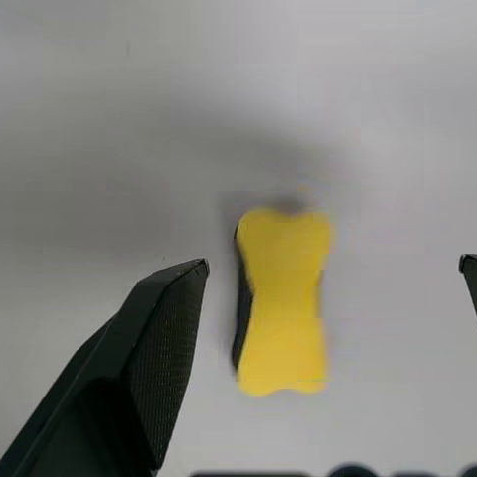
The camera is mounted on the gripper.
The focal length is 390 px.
[INFO] the eraser size along longest axis: 7.4 cm
[INFO] the eraser width, estimated: 3.5 cm
[INFO] sensor-to-eraser distance: 15.9 cm
